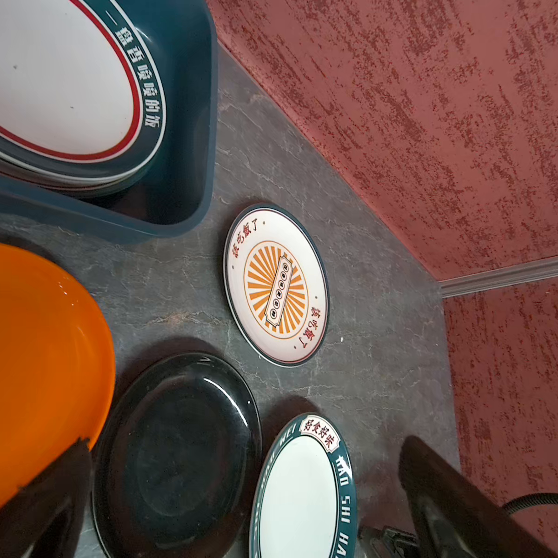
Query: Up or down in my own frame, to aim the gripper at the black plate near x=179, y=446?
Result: down
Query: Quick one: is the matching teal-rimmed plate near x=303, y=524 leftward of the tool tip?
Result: nope
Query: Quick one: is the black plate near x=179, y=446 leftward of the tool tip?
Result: yep
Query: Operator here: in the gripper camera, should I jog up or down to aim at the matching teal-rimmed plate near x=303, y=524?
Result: down
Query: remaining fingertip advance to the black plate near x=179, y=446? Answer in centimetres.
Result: 10.9 centimeters
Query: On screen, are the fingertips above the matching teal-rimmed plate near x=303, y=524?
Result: yep
